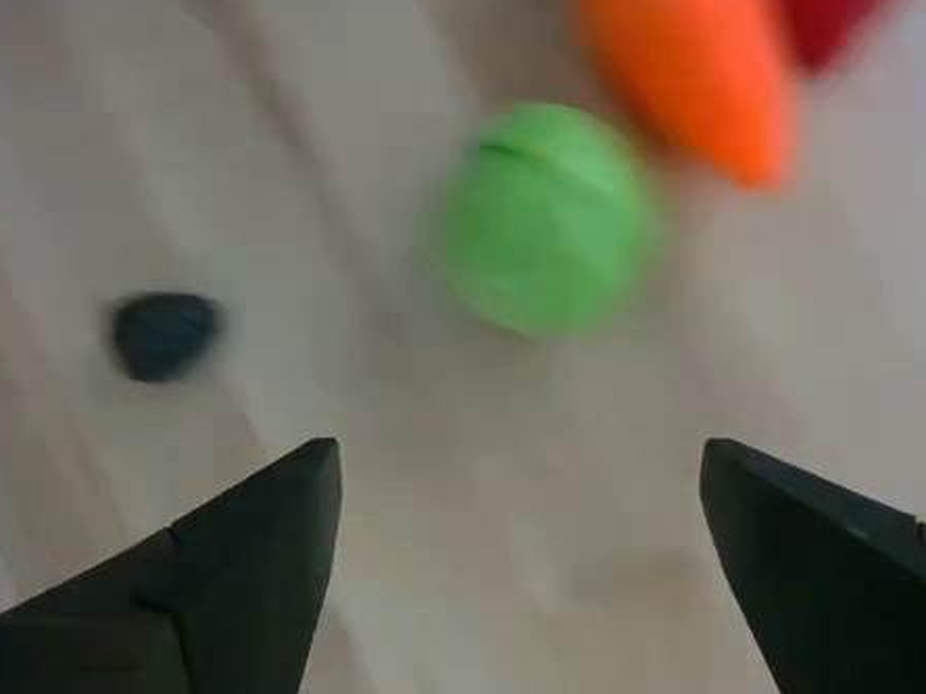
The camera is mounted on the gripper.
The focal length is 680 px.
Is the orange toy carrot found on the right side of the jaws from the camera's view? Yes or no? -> yes
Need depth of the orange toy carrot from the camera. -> 15.1 centimeters
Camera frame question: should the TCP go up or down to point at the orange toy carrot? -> up
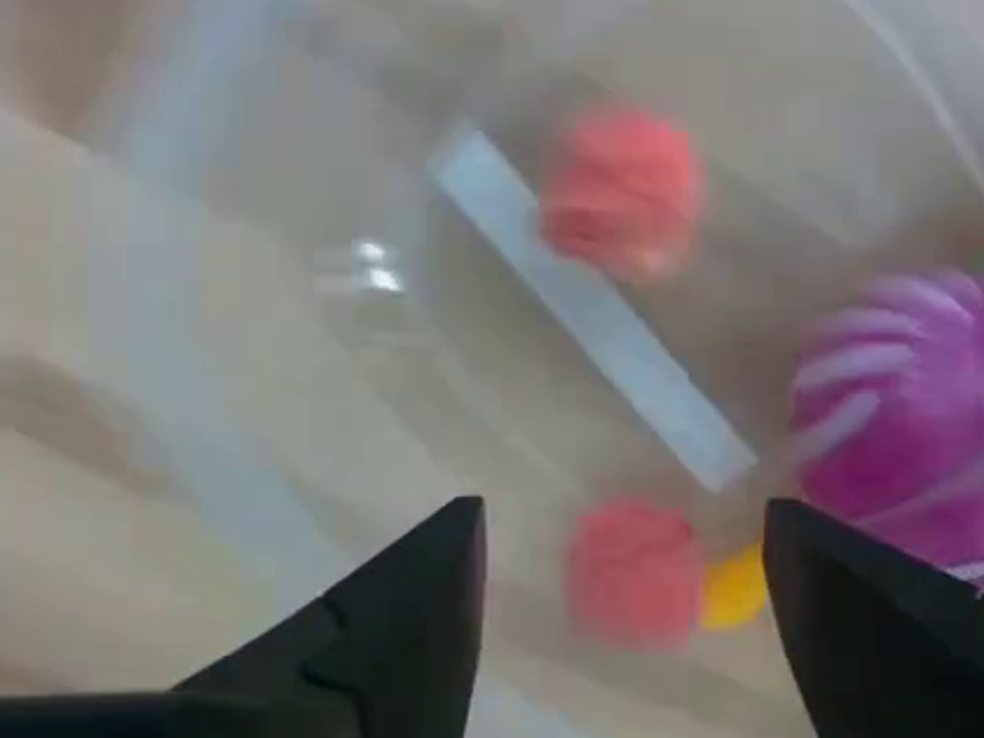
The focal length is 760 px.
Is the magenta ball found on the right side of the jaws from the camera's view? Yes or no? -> yes
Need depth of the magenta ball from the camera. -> 11.7 centimeters
